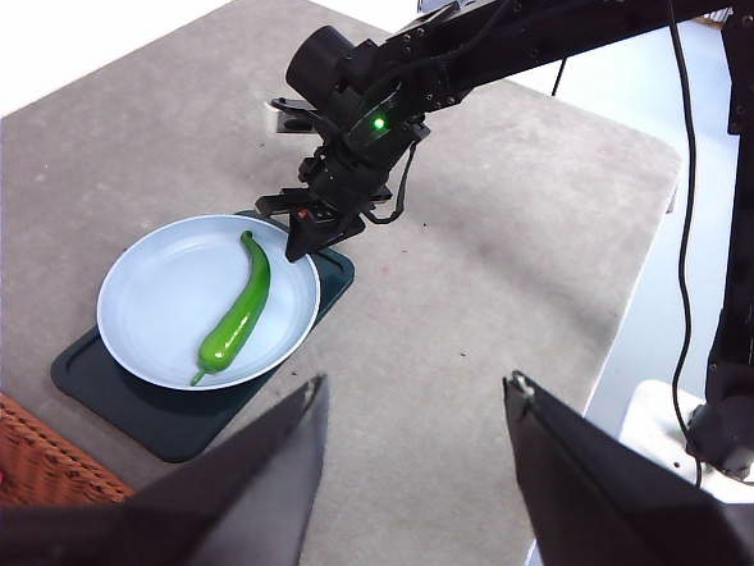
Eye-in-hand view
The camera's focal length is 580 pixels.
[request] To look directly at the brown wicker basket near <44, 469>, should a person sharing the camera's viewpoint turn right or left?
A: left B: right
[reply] A: left
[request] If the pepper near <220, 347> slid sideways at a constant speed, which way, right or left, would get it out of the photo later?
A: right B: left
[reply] A: right
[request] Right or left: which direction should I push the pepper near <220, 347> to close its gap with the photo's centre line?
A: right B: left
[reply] A: right
